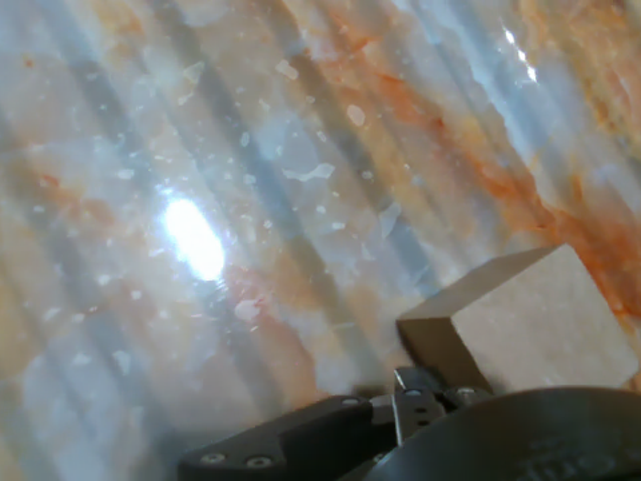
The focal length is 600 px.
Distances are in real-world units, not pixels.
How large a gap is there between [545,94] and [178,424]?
244mm

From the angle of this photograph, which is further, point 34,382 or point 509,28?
point 509,28

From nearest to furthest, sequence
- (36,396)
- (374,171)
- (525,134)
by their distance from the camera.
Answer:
(36,396) < (374,171) < (525,134)

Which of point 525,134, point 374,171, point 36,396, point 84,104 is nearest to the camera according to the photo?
point 36,396

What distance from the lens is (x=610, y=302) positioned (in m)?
0.308

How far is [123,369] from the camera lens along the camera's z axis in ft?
0.826

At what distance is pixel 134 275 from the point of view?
10.19 inches

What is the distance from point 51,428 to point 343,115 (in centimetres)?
18.7

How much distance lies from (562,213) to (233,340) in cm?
17.8

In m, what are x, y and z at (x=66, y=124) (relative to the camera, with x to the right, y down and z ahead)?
(-0.110, -0.050, 0.263)

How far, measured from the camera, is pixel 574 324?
0.759 ft

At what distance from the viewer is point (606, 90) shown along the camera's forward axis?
32.8 centimetres

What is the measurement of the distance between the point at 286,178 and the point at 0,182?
121 millimetres

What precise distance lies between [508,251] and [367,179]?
0.079 m

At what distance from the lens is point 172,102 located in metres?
0.274

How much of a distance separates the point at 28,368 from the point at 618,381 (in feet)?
0.760

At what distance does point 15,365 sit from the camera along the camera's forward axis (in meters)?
0.243

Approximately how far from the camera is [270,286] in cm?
27.1

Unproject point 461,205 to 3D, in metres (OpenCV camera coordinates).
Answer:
(0.069, -0.017, 0.298)

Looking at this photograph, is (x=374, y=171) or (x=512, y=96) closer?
(x=374, y=171)

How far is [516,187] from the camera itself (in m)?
0.306

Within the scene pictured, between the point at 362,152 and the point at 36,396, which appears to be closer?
the point at 36,396

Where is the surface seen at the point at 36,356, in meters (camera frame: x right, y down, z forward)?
(-0.115, 0.047, 0.245)
